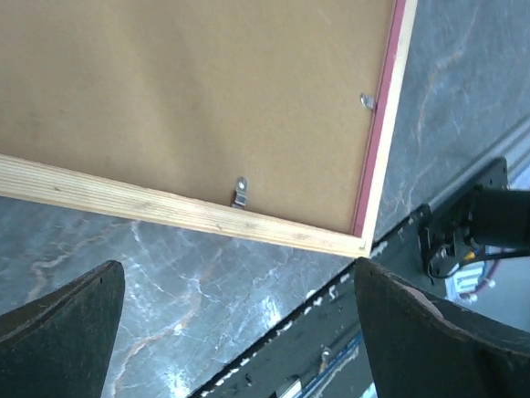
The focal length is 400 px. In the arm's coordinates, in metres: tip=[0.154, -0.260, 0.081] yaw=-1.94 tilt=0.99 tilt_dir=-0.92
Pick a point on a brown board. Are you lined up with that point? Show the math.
Brown board: pixel (171, 96)
Where the gripper would land if lowered straight down: (153, 247)
Gap right in the image ≈ 0.011 m
Gap up in the image ≈ 0.077 m
Image right, in the arm's axes = (cos(yaw), sin(yaw)) = (cos(-1.94), sin(-1.94)) = (-0.361, -0.933)
Image up, in the arm's axes = (-sin(yaw), cos(yaw)) = (0.933, -0.361)
Move = gap right · image right + gap up · image up = 0.011 · (-0.361, -0.933) + 0.077 · (0.933, -0.361) = (0.068, -0.038) m
Goal = tip + move = (0.154, -0.260) + (0.068, -0.038) = (0.222, -0.298) m
Distance to move = √(0.068² + (-0.038)²) = 0.078 m
Lined up (within 0.02 m)? 0.078 ≥ 0.02, so no
